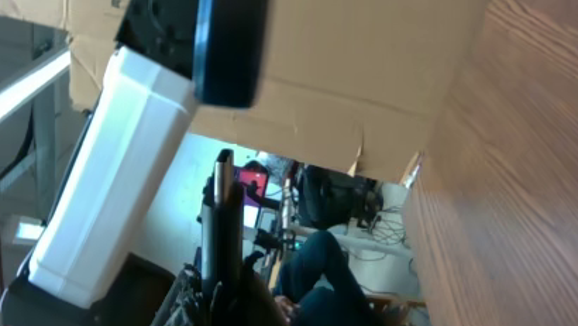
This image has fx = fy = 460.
Prompt: What distance is the spot at (498,20) from the camera at?
Response: about 788 millimeters

Prompt: Judging by depth only, is the spot at (463,76) nearer to the viewer than the spot at (26,78)?
Response: yep

Prompt: Would you say the spot at (143,110) sits under 190 millimeters away from the camera?
Response: nope

Prompt: How far does the camera sit from the spot at (52,61)?
Response: about 3540 millimeters

Prompt: camera to the spot at (71,48) distance pls
Response: about 860 millimeters

Prompt: What's the straight distance from the spot at (498,20) over to the spot at (463,76)?
Response: about 127 millimeters

Prompt: How far is the spot at (26,78) located from the spot at (143,110)?
Response: about 3684 millimeters

Prompt: Need depth of the spot at (285,17) from the camera.
Response: about 899 millimeters

